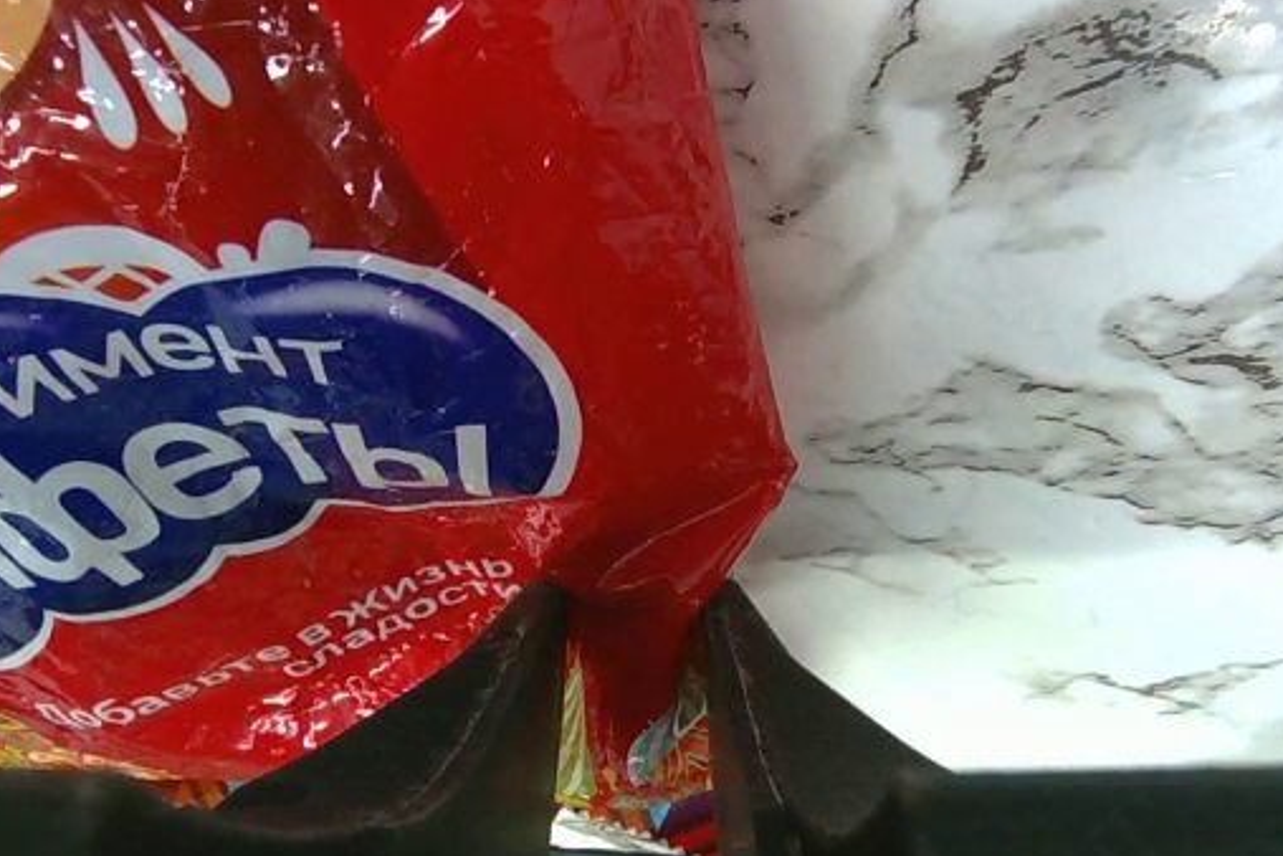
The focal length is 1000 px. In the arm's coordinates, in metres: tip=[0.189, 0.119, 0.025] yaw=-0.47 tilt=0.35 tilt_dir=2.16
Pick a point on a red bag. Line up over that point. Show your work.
Red bag: at (239, 365)
Spot straight below the gripper: (634, 602)
Gap right in the image ≈ -0.033 m
Gap up in the image ≈ 0.053 m
Image right, in the arm's axes = (cos(yaw), sin(yaw)) = (cos(-0.47), sin(-0.47)) = (0.892, -0.453)
Image up, in the arm's axes = (-sin(yaw), cos(yaw)) = (0.453, 0.892)
Move = gap right × image right + gap up × image up = -0.033 × (0.892, -0.453) + 0.053 × (0.453, 0.892) = (-0.005, 0.062) m
Goal = tip + move = (0.189, 0.119) + (-0.005, 0.062) = (0.184, 0.181) m
Distance to move = √((-0.005)² + 0.062²) = 0.062 m
Lined up before the move (within 0.02 m)? 0.062 ≥ 0.02, so no
